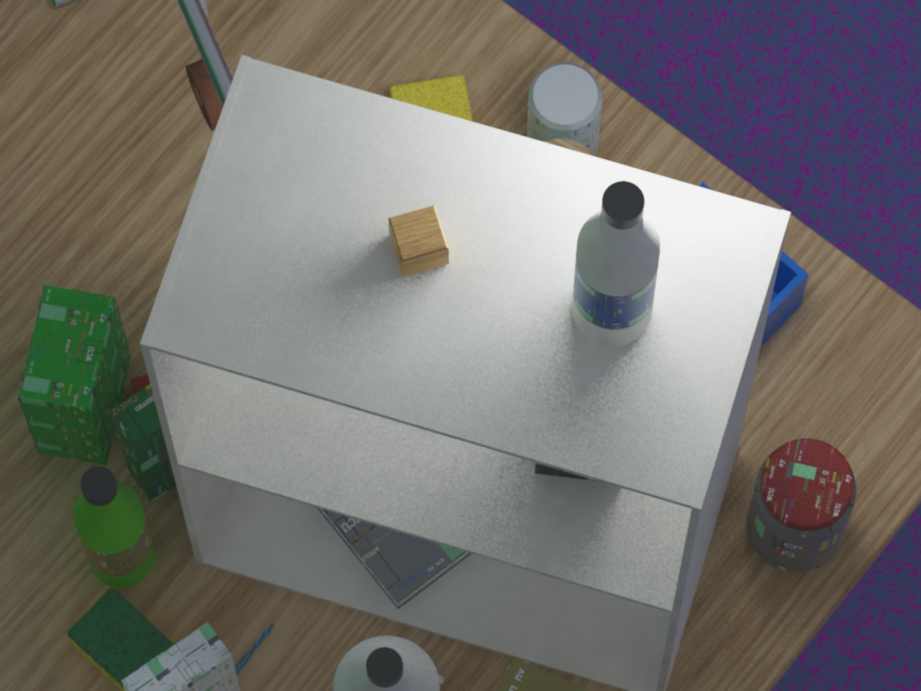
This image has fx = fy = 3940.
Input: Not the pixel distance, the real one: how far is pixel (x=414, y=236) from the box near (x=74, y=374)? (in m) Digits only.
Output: 0.58
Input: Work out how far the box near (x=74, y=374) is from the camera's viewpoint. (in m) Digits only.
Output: 3.40
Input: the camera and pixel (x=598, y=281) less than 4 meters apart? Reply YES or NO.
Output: YES.
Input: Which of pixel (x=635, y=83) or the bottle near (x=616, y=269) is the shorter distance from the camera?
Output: bottle near (x=616, y=269)
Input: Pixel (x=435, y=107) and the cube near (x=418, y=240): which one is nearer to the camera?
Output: cube near (x=418, y=240)
